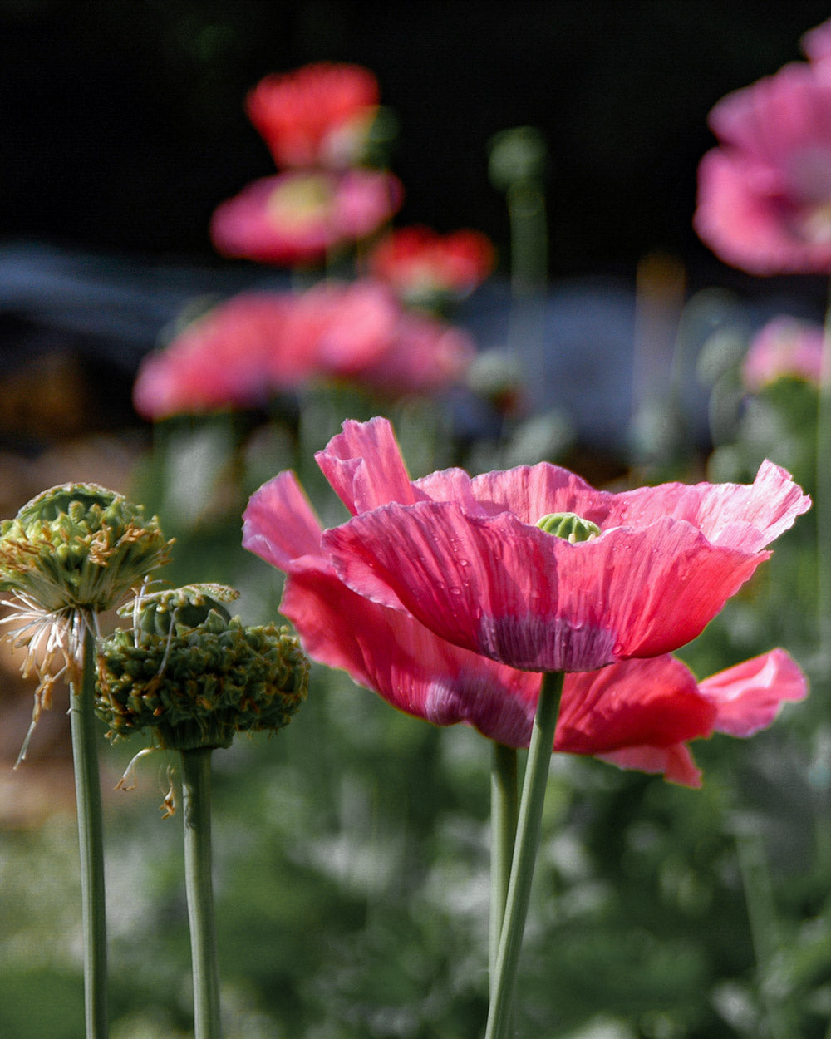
[request] Give me the range from the camera to the frilly green seed capsule located at column 198, row 672. Use millimetres. No need to be exact. Return JSON.
[reply] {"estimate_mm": 300}
[request] what is distance of the green flower stem located at column 501, row 839 to the camera
Use millimetres. No need to be exact. Return JSON.
[reply] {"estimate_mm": 313}
[request] What is the depth value of the blurred pink flower located at column 468, row 677, in millimetres? No need to be exact. Return JSON.
[reply] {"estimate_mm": 344}
[request] At what distance from the camera does the surface at column 237, row 640 appear, in millimetres? No need to be exact. Return JSON.
[reply] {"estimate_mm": 304}
[request] From the green flower stem located at column 501, row 839, how far is the frilly green seed capsule located at column 198, row 672, in millimetres? No need to be exact. Return JSON.
[reply] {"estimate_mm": 62}
[request] Tell me if the surface at column 540, row 564 is nearer to the camera than 100 millimetres. Return JSON.
[reply] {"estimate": false}
[request] How far apart, point to point, are the blurred pink flower located at column 468, row 677 and the surface at column 90, row 549, in millimetres? No need to be exact. Return JSON.
[reply] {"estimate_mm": 89}
[request] what depth is the surface at column 648, row 598 at
Use millimetres. No need to be exact. Return JSON.
[reply] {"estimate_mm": 308}
